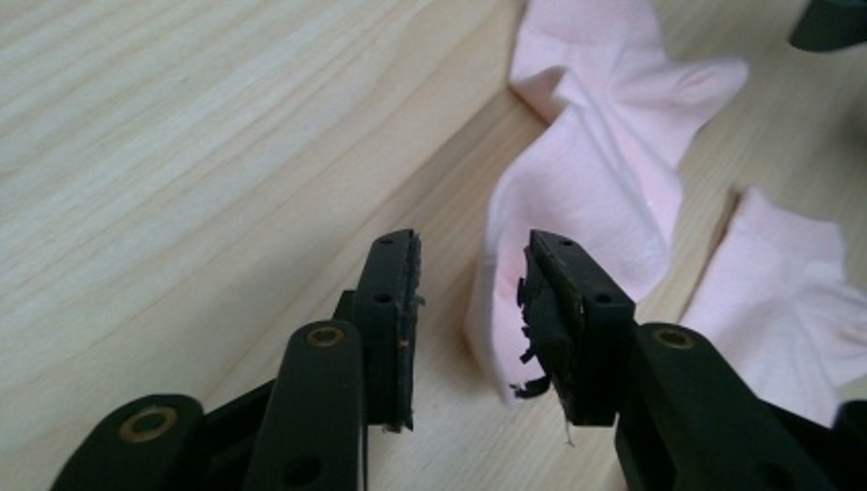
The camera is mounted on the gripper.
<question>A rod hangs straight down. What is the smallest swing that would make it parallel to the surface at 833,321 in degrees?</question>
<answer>88 deg.</answer>
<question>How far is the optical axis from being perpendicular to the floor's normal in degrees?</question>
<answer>67 deg.</answer>
